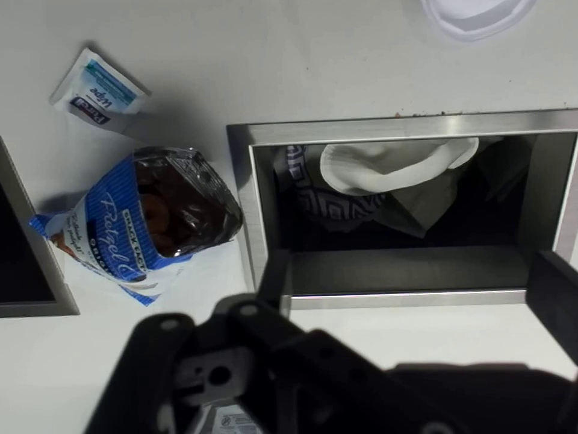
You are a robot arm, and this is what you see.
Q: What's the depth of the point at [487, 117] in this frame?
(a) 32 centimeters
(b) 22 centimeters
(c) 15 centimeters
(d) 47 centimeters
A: a
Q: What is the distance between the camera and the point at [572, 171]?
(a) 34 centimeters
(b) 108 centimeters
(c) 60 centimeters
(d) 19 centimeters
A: a
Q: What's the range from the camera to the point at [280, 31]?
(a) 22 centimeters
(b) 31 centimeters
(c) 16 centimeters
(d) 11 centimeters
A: b
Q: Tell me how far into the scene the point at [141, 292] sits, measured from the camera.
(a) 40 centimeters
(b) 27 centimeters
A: a
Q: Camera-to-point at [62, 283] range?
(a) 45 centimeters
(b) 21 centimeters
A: a
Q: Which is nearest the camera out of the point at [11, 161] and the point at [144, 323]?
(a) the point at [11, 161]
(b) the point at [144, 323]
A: b
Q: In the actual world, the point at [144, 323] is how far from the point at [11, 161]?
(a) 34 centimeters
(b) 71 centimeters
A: a
